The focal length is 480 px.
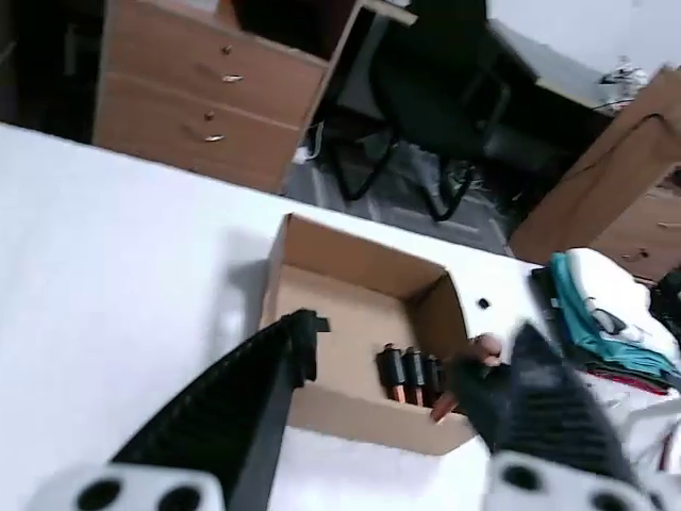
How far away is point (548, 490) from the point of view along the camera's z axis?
72 mm

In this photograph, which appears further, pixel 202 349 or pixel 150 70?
pixel 150 70

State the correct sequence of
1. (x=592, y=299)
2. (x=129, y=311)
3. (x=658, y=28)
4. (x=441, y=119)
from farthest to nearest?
1. (x=658, y=28)
2. (x=441, y=119)
3. (x=592, y=299)
4. (x=129, y=311)

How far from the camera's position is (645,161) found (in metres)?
2.18

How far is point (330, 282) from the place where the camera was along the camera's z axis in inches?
21.07

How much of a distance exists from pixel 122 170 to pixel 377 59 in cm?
221.3

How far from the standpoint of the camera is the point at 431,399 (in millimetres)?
465

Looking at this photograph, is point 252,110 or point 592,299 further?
point 252,110

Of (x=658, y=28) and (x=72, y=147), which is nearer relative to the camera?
(x=72, y=147)

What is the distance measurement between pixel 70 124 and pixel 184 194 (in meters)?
1.51

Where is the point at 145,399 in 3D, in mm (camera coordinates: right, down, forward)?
(-148, 109, 364)

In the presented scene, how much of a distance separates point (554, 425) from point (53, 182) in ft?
1.70

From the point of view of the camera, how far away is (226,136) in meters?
1.56

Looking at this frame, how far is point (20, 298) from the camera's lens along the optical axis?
1.249 feet

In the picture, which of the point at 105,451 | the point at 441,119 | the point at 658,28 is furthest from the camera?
the point at 658,28

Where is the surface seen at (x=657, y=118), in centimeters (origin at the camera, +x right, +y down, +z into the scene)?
(141.9, -61.2, 216.5)

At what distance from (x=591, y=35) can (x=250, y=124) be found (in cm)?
217.6

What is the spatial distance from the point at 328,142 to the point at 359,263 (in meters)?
2.45

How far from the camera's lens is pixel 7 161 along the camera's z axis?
0.47 metres

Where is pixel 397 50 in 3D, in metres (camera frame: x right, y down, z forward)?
(0.283, -1.039, 2.456)

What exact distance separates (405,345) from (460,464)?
127 mm

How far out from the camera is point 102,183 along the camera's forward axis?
50.7 cm

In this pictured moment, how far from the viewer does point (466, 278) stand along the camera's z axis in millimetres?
668
